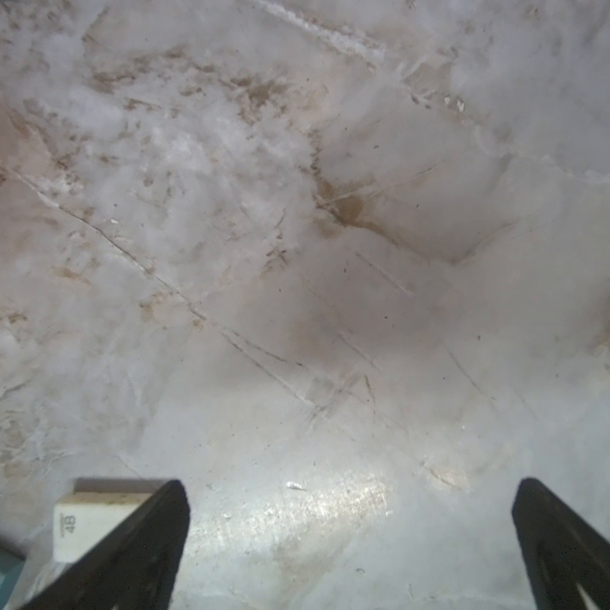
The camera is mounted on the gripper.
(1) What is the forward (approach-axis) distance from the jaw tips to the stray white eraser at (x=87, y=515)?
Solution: 0.028 m
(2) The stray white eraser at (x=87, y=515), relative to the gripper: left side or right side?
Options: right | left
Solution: left
